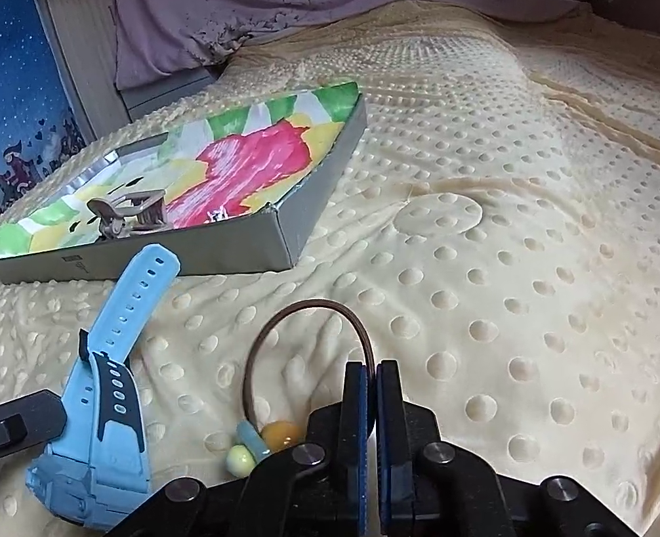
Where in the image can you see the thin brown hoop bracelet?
[293,327]

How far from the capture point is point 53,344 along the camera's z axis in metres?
0.20

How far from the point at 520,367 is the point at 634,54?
0.92 metres

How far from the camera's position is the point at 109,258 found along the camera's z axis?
0.23 metres

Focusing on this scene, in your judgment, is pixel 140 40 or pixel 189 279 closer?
pixel 189 279

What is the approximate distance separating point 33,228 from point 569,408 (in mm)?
485

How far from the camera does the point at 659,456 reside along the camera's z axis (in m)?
0.10

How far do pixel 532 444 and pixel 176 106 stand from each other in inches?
34.76

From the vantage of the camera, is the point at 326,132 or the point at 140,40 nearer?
the point at 326,132

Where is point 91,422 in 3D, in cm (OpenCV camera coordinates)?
(-8.1, 5.1, 11.1)

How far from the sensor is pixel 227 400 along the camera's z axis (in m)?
0.15

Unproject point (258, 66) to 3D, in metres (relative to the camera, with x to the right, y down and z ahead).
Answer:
(-0.205, -0.556, 1.007)

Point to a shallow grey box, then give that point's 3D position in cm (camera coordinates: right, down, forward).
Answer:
(241, 242), at (-4.4, -1.3, 19.9)

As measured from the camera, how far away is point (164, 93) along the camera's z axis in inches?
53.66

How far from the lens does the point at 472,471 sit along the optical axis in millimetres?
69

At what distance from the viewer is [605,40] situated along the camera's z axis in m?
0.75

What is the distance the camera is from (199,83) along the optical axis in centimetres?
132.8

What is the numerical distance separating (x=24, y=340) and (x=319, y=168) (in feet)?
0.77

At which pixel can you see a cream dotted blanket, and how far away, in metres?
(589, 300), 0.159 metres

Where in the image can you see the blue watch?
[103,419]

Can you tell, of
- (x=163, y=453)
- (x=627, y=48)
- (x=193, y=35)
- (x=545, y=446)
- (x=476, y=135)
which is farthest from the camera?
(x=193, y=35)
